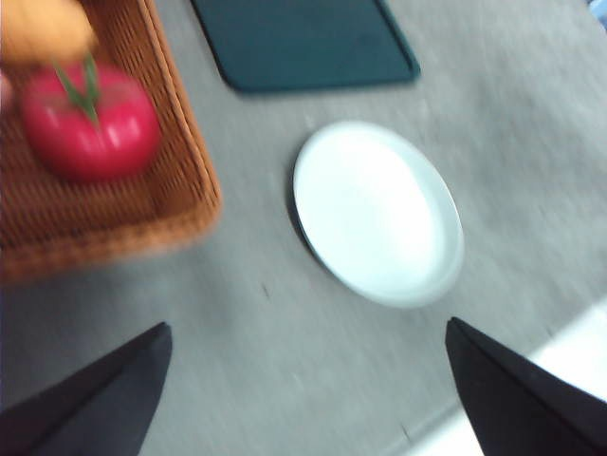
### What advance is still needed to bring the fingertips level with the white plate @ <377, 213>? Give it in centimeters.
30.5 cm

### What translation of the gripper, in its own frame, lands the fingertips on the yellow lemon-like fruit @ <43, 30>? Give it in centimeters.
left: 18.4 cm, up: 9.4 cm, forward: 21.9 cm

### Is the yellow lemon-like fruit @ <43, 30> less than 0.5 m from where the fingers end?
yes

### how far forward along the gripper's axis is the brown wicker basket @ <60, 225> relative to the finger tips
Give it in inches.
7.0 in

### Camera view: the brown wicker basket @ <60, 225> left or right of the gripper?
left

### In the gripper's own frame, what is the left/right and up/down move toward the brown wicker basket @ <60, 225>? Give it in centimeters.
left: 17.5 cm, down: 3.3 cm

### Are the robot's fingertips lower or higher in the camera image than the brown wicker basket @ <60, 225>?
lower

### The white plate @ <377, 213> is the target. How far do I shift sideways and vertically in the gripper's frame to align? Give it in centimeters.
right: 6.6 cm, down: 6.6 cm

